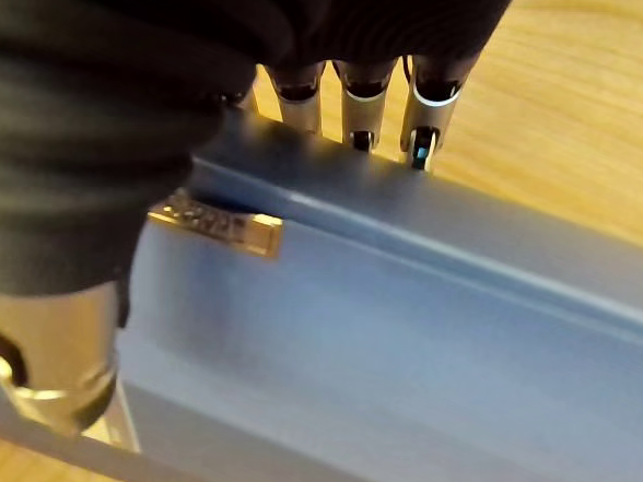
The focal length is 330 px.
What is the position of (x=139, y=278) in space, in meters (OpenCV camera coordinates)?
(-0.053, 0.011, 0.096)

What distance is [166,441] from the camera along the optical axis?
0.536ft

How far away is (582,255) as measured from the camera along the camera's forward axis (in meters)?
0.095

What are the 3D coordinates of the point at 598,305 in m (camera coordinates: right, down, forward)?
(0.068, 0.016, 0.081)

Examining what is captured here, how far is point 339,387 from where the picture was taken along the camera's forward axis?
0.112 metres

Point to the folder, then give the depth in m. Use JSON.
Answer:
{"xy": [418, 326], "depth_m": 0.092}

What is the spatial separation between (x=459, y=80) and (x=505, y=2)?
1.75 inches

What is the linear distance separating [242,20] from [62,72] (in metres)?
0.023

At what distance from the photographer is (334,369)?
0.351ft

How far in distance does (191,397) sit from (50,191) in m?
0.114

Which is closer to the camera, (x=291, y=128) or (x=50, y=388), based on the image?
(x=50, y=388)

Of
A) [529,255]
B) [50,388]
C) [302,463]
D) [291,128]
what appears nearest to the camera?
[50,388]

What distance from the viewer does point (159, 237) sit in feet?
0.288

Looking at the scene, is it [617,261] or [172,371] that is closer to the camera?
[617,261]

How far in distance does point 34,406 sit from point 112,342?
0.018 metres

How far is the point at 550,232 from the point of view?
10.2 centimetres

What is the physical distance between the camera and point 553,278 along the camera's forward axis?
8.3cm

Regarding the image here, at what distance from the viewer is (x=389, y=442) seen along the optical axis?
12.6 cm
